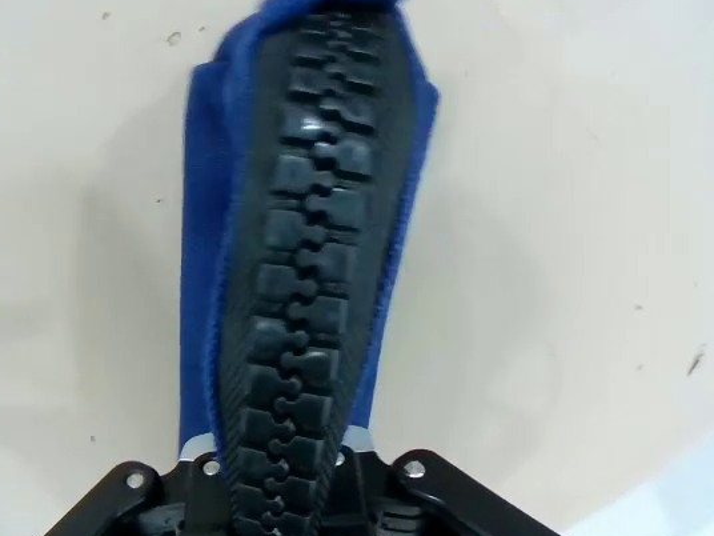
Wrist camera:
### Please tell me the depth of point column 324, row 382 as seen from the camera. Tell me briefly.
Estimated at 2.5 inches.

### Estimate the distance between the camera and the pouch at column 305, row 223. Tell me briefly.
Roughly 2.3 inches.

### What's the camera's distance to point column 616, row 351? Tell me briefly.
Its depth is about 6.4 inches.

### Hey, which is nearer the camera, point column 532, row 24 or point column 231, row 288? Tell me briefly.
Point column 231, row 288 is in front.

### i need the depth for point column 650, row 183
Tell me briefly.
The depth is 5.8 inches.

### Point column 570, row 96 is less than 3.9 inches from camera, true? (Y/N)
N

